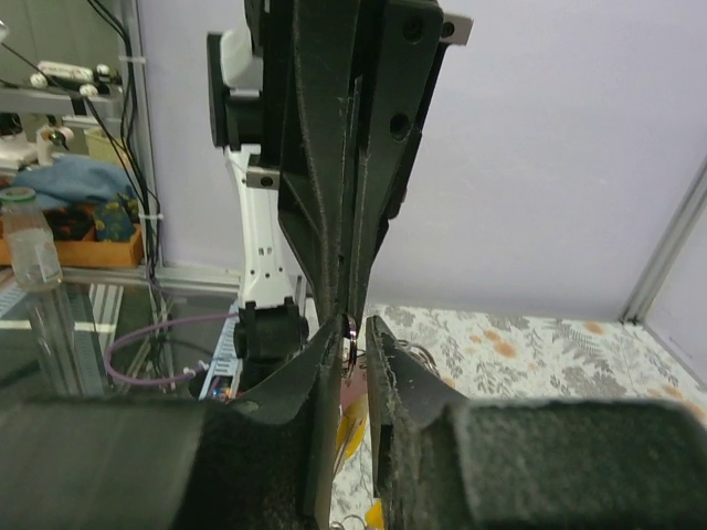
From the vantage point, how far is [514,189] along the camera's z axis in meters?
0.805

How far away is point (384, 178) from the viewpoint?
0.160 meters

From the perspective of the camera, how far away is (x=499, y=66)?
0.697 metres

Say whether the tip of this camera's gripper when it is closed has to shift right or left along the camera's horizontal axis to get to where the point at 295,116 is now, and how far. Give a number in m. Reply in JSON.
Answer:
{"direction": "left", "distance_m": 0.024}

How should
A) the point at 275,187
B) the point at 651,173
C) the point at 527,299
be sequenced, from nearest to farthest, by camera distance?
the point at 275,187, the point at 651,173, the point at 527,299

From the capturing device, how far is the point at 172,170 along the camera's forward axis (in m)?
0.755

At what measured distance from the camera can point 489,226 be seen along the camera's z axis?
842mm

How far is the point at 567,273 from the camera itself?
904 mm

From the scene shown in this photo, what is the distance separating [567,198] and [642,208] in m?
0.158

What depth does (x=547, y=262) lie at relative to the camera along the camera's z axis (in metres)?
0.888

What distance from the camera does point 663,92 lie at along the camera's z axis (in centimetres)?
72.7

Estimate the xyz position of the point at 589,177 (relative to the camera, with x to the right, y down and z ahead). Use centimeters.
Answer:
(43.2, -17.3, 79.9)

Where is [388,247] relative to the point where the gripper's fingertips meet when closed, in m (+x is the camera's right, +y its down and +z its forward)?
(0.062, -0.062, 0.706)

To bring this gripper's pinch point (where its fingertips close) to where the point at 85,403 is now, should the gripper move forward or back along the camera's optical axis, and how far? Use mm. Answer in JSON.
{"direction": "back", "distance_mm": 114}

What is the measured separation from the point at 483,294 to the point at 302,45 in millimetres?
836

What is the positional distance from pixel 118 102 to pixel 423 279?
2.058 ft

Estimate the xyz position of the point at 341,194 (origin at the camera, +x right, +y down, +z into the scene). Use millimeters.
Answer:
(-6, -27, 157)

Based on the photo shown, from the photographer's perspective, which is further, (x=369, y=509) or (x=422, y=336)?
(x=422, y=336)

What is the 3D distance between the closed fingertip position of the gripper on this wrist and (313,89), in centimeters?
8.3

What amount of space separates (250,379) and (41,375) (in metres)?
0.287

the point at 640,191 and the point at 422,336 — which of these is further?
the point at 640,191

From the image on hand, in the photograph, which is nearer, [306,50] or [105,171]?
[306,50]

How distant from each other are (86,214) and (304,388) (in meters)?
0.923

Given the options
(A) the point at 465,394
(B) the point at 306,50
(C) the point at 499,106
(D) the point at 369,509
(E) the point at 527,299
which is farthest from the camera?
(E) the point at 527,299

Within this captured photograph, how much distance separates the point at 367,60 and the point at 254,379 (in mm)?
488

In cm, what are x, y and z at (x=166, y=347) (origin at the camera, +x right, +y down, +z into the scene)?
(-29.4, 11.9, 66.3)

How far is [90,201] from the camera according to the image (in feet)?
2.905
